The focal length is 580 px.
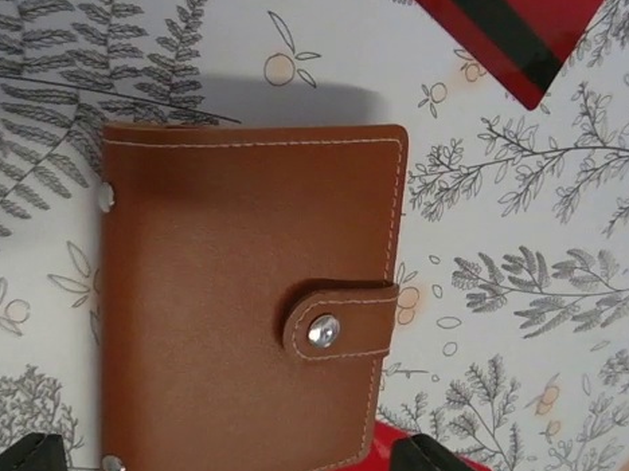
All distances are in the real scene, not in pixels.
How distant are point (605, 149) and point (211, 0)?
0.504 ft

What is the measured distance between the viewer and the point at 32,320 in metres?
0.133

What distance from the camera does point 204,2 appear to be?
13.2cm

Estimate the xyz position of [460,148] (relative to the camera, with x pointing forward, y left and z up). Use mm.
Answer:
(186, -43, 26)

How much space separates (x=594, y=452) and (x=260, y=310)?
8.55 inches

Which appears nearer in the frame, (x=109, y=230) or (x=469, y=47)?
(x=109, y=230)

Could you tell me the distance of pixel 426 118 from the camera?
17.6 centimetres

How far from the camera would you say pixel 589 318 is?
0.823ft

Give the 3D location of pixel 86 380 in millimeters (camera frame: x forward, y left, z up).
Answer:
(145, 60, -38)

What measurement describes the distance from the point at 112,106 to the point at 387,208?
76mm

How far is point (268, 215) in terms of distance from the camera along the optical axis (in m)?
0.141

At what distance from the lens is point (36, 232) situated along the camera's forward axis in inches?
5.01

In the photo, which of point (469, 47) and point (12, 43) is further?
point (469, 47)

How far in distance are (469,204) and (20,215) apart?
0.136 metres

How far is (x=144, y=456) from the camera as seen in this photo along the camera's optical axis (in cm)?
14.3

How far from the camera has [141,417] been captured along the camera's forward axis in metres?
0.139

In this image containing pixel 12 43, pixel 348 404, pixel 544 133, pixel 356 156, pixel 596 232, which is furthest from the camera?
pixel 596 232

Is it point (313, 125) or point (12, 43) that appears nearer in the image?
point (12, 43)

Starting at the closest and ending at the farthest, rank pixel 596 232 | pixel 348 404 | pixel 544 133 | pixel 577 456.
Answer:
pixel 348 404 → pixel 544 133 → pixel 596 232 → pixel 577 456

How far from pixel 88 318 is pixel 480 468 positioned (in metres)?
0.181

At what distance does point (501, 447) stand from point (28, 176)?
21.4 cm

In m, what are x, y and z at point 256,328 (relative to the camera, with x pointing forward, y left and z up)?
(0.148, 0.015, -0.024)

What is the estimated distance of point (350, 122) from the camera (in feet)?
0.534
